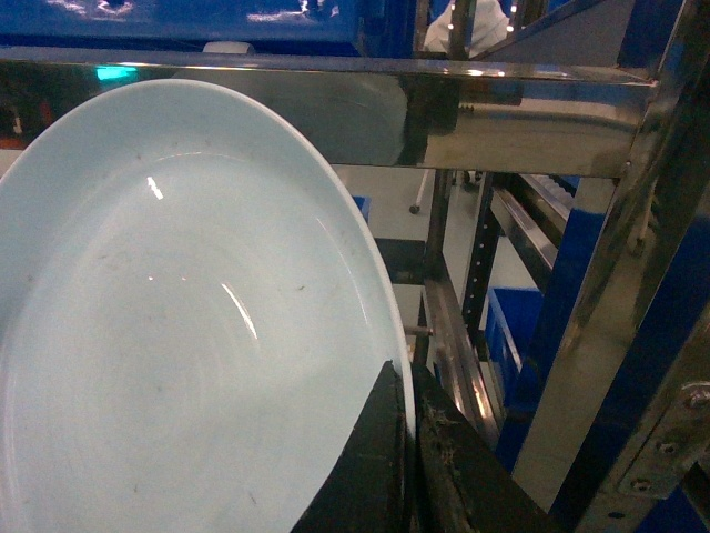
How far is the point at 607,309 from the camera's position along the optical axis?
234mm

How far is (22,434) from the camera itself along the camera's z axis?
0.150 metres

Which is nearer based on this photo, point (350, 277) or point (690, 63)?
point (350, 277)

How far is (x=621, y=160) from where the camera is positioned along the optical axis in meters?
0.186

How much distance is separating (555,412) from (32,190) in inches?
11.70

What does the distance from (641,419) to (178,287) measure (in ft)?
1.017

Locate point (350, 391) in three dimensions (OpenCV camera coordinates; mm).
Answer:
(-3, 28, 107)

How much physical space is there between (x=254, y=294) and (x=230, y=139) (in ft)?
0.146

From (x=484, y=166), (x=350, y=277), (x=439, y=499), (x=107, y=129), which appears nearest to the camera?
(x=439, y=499)

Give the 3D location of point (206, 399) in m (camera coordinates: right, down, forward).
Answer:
(-0.045, 0.036, 0.128)

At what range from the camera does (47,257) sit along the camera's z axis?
6.14 inches

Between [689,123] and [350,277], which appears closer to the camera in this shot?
[350,277]

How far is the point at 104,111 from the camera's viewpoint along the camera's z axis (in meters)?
0.134

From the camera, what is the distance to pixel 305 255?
118 mm

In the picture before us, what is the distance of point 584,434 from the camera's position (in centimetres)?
30.0

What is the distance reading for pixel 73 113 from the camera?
13.5cm

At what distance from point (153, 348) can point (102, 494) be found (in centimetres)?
4.8

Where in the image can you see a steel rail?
[465, 117]
